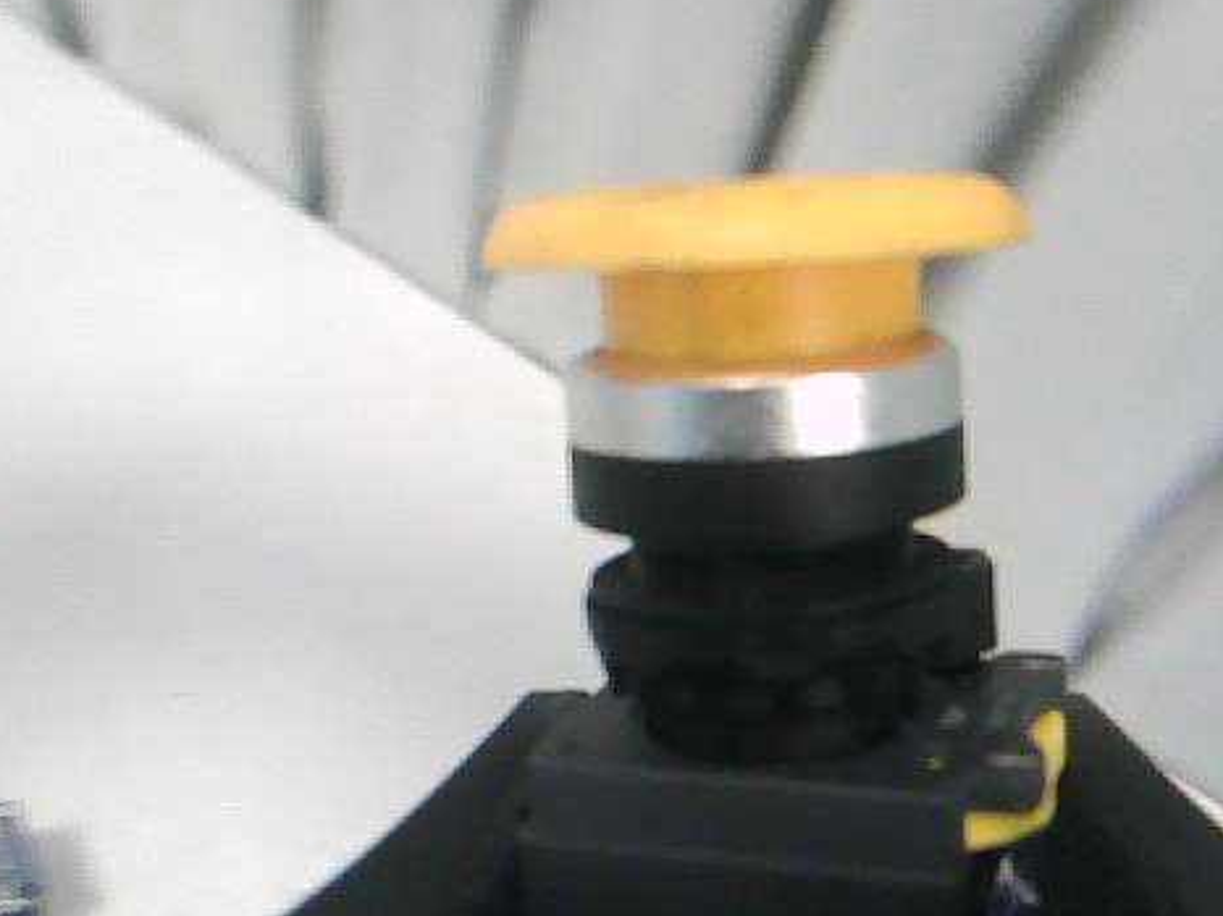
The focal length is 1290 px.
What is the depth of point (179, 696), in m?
0.444
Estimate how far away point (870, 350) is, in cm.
9.4
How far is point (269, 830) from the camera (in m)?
0.420
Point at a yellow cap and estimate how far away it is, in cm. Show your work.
Location: (751, 269)
Opposite edges: (751, 177), (760, 365)
Span in pixels = √((760 - 751)² + (365 - 177)²) = 188 px
Actual span ≈ 1.3 cm
Depth = focal length × actual span / span in pixels = 1290 × 1.3 / 188 = 8.9 cm
